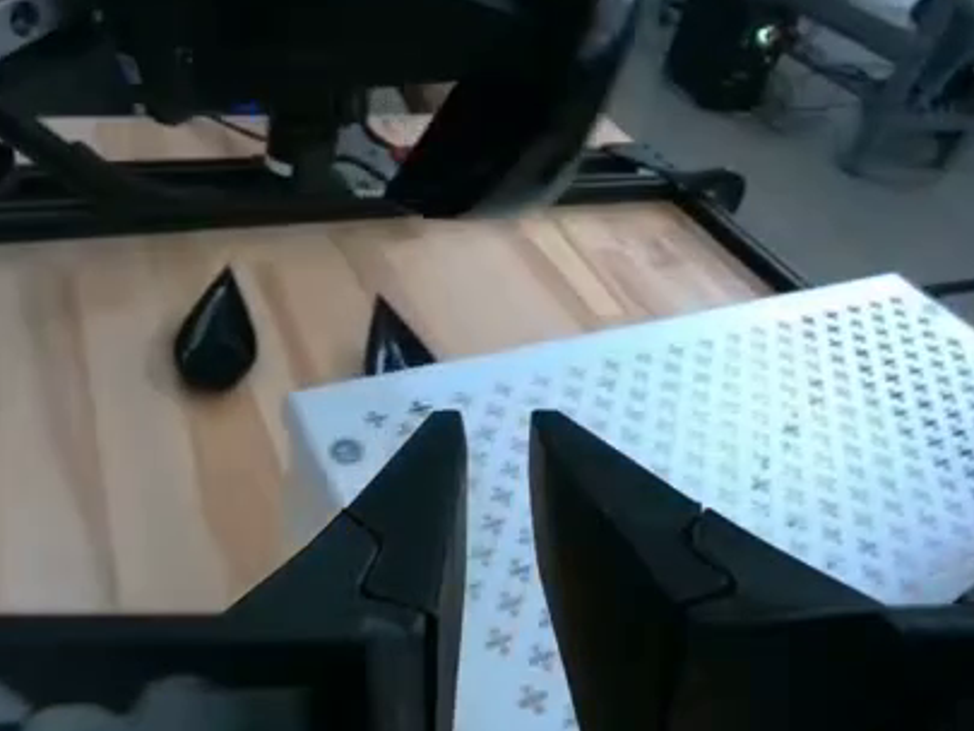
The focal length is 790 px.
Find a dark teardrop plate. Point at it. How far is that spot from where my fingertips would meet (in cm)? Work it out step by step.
Where the fingertips would meet: at (515, 453), depth ≈ 10.9 cm
Dark teardrop plate: at (215, 340), depth ≈ 46.3 cm
Forward = object depth - fingertip depth = 46.3 - 10.9 = 35.4 cm
Right of the fingertips ≈ -14.2 cm
Down from the fingertips ≈ -0.6 cm
Total distance = √(forward² + right² + down²) = √(35.4² + (-14.2)² + (-0.6)²) = 38.1 cm
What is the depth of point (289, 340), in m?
0.501
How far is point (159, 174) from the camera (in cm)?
58.6
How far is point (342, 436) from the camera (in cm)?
23.9
